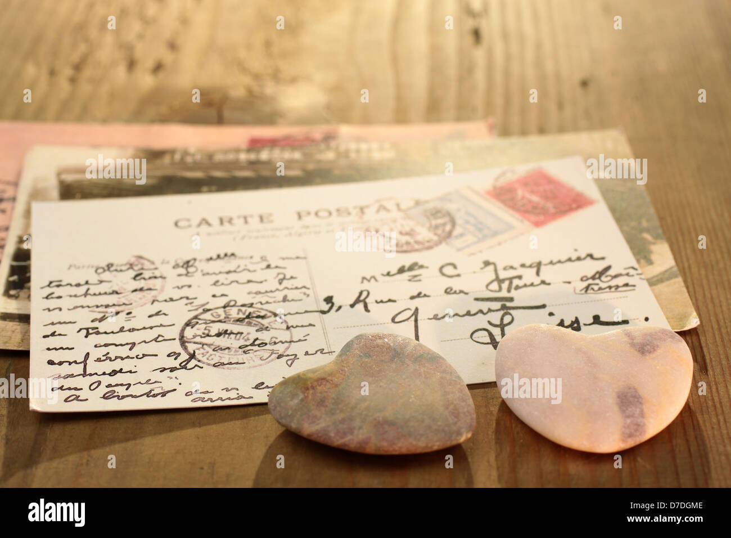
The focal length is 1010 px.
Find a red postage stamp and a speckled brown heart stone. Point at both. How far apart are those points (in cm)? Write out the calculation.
Red postage stamp: pixel (540, 197), depth ~ 26.5 cm
Speckled brown heart stone: pixel (382, 404), depth ~ 19.9 cm
Offset in the image plane ~ 6.2 cm
Depth offset = 26.5 - 19.9 = 6.6 cm
Total distance = sqrt(offset in the image plane**2 + depth offset**2) = sqrt(6.2**2 + 6.6**2) = 9.1 cm
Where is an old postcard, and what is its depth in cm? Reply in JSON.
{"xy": [316, 279], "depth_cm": 24.1}
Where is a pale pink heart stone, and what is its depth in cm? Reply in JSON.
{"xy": [594, 384], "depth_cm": 20.1}
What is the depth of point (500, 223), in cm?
25.7
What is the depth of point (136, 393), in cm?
21.5
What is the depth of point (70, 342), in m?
0.23
